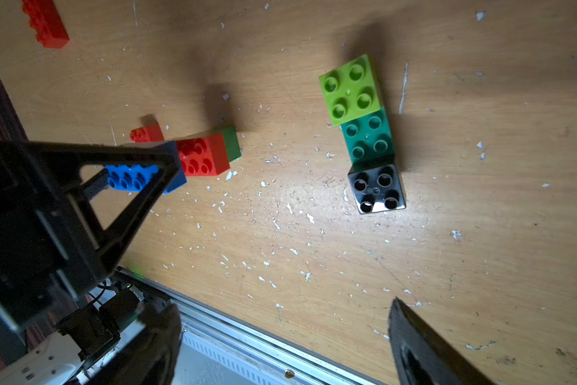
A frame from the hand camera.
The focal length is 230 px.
<question>In a straight line, is the lime brick @ (350, 90) more than 5.1 centimeters from where the gripper's fingertips are?</question>
<answer>yep</answer>
<question>For reaching the lime brick @ (350, 90), does the black brick @ (377, 188) go up or down in the picture?</question>
<answer>up</answer>
<question>which way from the teal bar @ (368, 136) are the jaws in the image, right or left?</question>
<answer>left</answer>
<question>To widen the gripper's gap from the black brick @ (377, 188), is a move to the left or to the right needed?</question>
<answer>left</answer>
